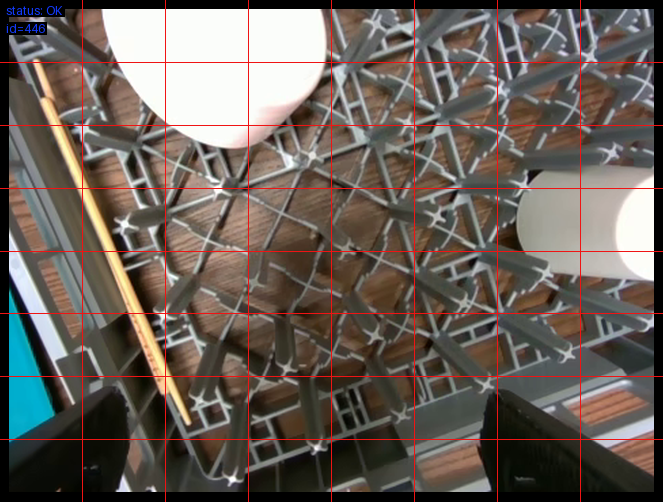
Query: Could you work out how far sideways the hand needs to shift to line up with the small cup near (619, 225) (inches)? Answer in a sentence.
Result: The side offset from the fingertips to the small cup near (619, 225) works out to 6.3 in right.
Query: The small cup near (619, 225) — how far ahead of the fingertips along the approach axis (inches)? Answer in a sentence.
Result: Only counting the approach direction, the small cup near (619, 225) is forward of the fingertip plane by 5.5 in.
